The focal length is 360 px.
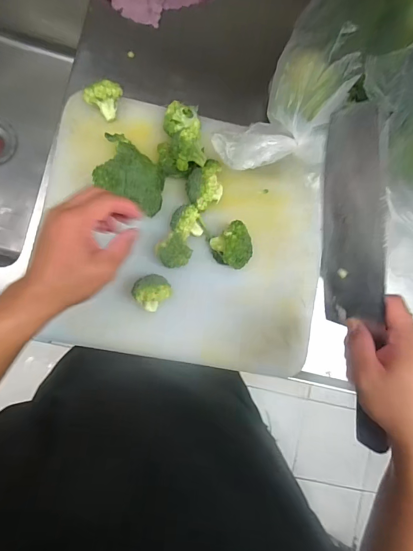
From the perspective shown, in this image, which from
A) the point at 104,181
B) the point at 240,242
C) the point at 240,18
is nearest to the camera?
the point at 104,181

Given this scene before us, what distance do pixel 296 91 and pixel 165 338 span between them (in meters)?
0.322

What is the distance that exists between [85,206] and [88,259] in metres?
0.047

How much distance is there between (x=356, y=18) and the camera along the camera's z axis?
14.57 inches

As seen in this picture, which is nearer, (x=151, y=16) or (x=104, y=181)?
(x=104, y=181)

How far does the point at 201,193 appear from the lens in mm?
470

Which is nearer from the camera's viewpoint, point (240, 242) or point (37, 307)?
point (37, 307)

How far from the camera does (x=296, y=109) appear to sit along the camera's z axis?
0.383 meters

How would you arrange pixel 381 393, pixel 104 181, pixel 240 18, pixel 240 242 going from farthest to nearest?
pixel 240 18 → pixel 240 242 → pixel 104 181 → pixel 381 393

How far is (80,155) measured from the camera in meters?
0.479

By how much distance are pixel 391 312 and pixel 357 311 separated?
3.6 centimetres

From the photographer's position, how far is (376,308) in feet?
1.079

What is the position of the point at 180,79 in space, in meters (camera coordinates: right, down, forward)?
(-0.038, -0.289, 0.527)

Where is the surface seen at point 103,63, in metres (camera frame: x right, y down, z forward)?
(-0.149, -0.304, 0.515)

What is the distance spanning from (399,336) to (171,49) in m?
0.498

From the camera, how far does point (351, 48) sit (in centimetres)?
36.2

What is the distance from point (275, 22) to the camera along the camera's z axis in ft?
1.683

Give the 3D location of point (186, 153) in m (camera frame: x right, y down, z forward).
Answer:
(-0.025, -0.150, 0.439)

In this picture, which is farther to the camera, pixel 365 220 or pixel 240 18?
pixel 240 18

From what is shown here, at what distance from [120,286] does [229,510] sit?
29.2 centimetres

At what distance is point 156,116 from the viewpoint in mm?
493

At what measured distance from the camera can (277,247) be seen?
50.8cm

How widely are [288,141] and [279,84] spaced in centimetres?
6.2
